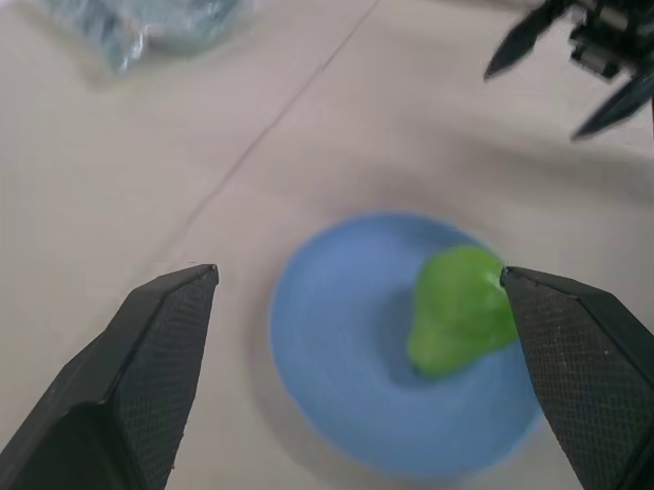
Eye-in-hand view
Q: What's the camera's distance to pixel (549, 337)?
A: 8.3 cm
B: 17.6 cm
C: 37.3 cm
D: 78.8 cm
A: A
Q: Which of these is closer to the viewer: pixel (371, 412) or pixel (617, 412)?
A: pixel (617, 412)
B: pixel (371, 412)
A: A
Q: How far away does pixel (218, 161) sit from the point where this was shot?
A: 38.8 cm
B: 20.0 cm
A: A
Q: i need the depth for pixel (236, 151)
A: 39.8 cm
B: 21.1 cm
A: A
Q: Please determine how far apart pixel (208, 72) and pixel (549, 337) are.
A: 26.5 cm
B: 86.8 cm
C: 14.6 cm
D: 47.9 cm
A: D
